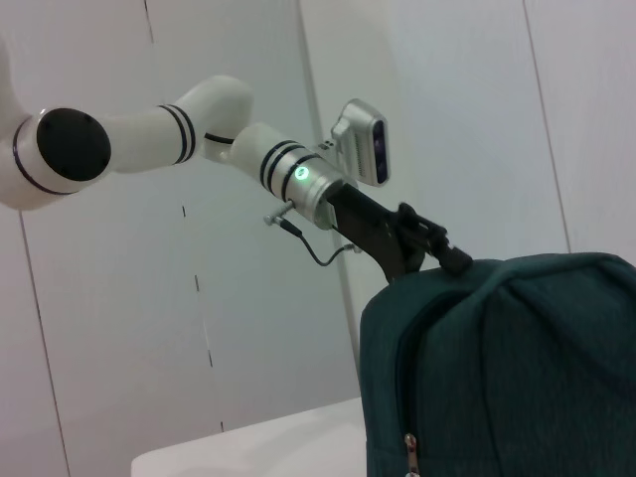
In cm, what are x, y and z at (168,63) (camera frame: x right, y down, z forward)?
(-37.2, -42.3, 144.2)

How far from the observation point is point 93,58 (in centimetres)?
141.3

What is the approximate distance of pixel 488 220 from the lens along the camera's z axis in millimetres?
894

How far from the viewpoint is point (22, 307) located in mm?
1411

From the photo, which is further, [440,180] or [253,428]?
[440,180]

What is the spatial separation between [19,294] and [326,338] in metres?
0.728

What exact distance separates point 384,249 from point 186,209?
1028 millimetres

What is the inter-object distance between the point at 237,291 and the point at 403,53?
71.0 cm

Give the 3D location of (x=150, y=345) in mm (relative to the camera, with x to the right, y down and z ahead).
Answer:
(-416, 251, 1444)

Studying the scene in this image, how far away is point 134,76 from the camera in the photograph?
1.429 meters

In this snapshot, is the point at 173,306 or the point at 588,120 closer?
the point at 588,120

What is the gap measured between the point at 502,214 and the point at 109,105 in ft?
3.217

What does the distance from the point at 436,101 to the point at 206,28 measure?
0.730 metres

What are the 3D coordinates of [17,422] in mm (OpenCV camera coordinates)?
(-715, 425, 1413)

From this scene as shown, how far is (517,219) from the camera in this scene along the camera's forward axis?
83.2 cm

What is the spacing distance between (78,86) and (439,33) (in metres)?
0.887

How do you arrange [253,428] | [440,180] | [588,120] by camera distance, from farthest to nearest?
[440,180], [253,428], [588,120]

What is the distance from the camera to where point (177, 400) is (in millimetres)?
1457

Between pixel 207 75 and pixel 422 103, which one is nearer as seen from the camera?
pixel 422 103

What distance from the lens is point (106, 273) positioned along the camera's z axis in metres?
1.426

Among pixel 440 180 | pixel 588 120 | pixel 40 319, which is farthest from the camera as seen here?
pixel 40 319

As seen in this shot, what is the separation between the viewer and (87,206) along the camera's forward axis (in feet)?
4.643

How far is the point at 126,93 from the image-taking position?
4.679 feet
